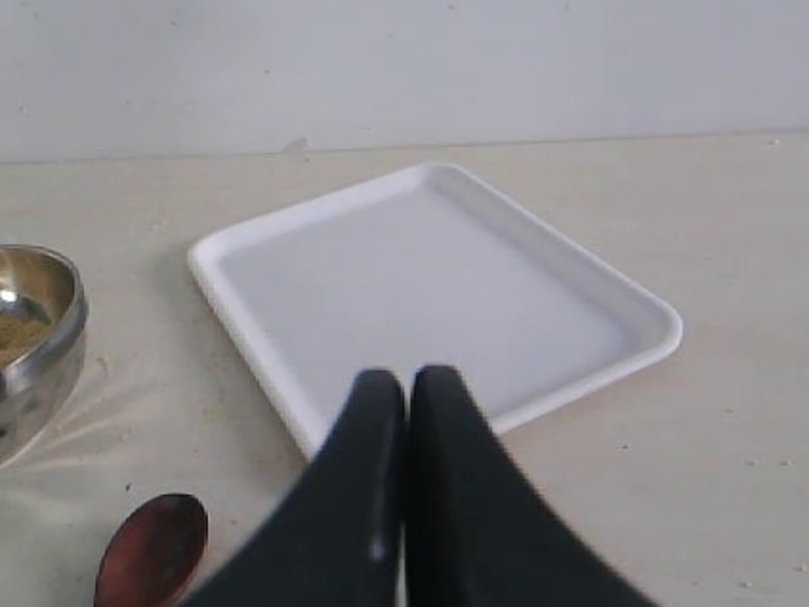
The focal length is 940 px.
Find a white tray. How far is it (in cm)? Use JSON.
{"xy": [409, 270], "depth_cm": 55.2}
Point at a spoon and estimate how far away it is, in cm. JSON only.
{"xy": [155, 552], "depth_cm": 37.7}
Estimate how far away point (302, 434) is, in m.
0.425
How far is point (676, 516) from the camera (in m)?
0.370
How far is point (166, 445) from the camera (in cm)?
43.9
